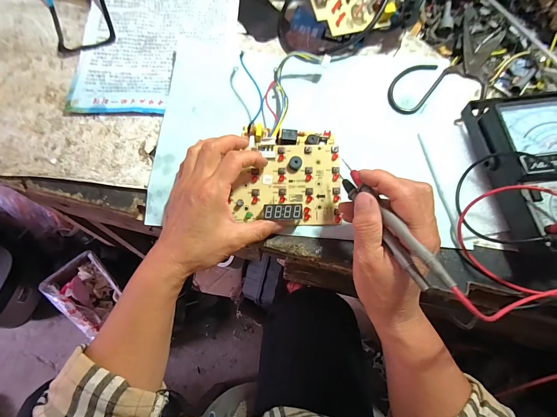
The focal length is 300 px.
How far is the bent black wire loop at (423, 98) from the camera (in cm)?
38.1
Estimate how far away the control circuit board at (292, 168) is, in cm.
33.1
